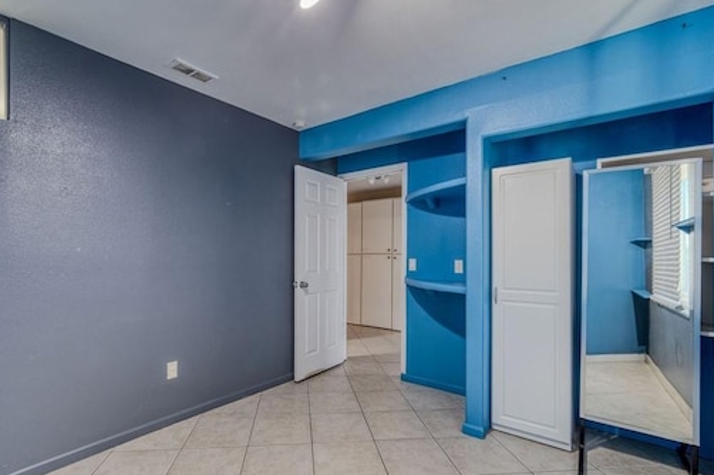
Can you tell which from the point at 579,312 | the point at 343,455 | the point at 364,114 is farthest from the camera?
the point at 364,114

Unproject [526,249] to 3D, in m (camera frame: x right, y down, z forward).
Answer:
(1.07, 0.09, 2.36)

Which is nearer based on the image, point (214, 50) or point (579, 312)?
point (214, 50)

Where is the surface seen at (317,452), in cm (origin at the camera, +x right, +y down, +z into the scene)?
(-25, 132, 208)

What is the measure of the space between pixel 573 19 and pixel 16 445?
11.8 feet

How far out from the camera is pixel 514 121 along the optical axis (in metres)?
2.33

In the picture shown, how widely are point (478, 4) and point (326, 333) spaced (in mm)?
2936

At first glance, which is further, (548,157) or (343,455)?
(548,157)

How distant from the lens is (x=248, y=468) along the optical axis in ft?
6.19

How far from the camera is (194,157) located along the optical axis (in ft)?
8.45

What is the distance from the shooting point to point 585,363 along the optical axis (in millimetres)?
2240

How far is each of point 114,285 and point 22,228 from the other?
0.55 metres

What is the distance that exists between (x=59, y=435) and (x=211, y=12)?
95.3 inches

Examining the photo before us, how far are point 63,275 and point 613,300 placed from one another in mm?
3186

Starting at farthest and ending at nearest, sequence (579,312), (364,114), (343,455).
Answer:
(364,114) → (579,312) → (343,455)

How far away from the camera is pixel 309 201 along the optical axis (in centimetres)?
347

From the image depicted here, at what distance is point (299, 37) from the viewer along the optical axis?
6.50ft

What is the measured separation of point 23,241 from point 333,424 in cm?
218

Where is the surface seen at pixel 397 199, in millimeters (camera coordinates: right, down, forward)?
(593, -568, 5624)

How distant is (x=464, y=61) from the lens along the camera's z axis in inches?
89.8

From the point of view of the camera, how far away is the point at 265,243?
313cm

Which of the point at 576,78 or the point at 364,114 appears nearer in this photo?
the point at 576,78

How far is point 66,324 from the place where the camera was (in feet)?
6.10
